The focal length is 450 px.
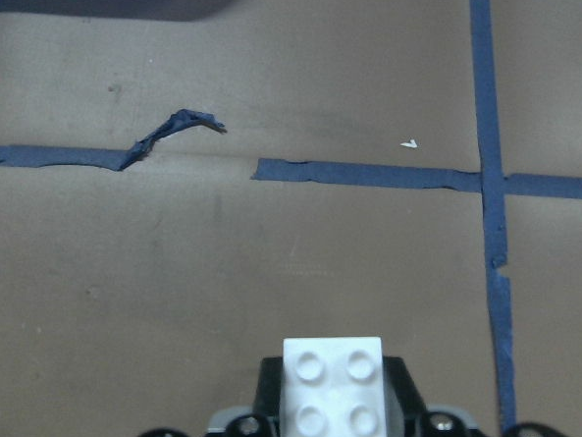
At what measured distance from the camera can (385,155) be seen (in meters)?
0.204

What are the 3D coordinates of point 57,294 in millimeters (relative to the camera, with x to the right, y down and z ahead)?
(-96, 31, 188)

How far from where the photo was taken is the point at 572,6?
0.736ft

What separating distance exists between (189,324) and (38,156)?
101 millimetres

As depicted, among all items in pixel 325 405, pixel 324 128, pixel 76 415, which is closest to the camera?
pixel 325 405

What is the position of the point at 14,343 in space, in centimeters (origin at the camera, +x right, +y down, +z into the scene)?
(-11.1, 5.0, 18.3)

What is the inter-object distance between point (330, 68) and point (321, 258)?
3.60 inches

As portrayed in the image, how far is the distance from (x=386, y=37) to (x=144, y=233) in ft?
0.478

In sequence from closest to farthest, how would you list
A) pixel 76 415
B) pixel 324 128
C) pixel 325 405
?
pixel 325 405
pixel 76 415
pixel 324 128

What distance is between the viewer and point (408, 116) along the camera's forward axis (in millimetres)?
209

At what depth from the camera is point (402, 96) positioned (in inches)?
8.33

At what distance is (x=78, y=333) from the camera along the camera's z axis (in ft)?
0.605

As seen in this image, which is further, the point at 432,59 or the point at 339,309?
the point at 432,59

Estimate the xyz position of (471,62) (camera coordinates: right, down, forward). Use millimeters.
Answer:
(87, -75, 216)

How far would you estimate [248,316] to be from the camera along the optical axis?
7.33 inches

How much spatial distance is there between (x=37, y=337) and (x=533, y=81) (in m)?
0.247

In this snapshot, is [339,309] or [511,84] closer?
[339,309]

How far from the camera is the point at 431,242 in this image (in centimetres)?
19.4

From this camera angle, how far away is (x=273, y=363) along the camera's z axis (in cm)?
14.5

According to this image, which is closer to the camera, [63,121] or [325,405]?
[325,405]

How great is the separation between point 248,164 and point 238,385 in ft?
0.305

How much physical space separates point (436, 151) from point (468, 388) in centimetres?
10.2

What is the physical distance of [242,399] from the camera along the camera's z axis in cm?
17.9
